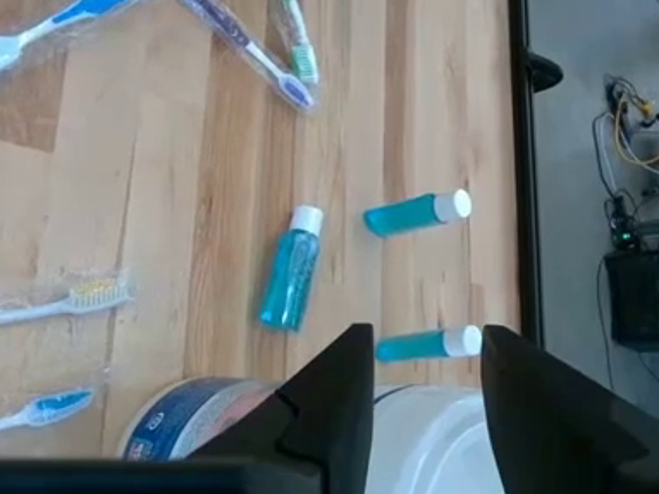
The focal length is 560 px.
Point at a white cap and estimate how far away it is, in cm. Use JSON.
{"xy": [453, 203], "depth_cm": 42.3}
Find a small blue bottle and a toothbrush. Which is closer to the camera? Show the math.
Small blue bottle: at (300, 243), depth ≈ 39.9 cm
Toothbrush: at (55, 407), depth ≈ 28.5 cm
Comparison: 28.5 < 39.9
Closer: toothbrush
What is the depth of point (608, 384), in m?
2.930
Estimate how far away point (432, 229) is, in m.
0.544
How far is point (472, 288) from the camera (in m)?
0.579
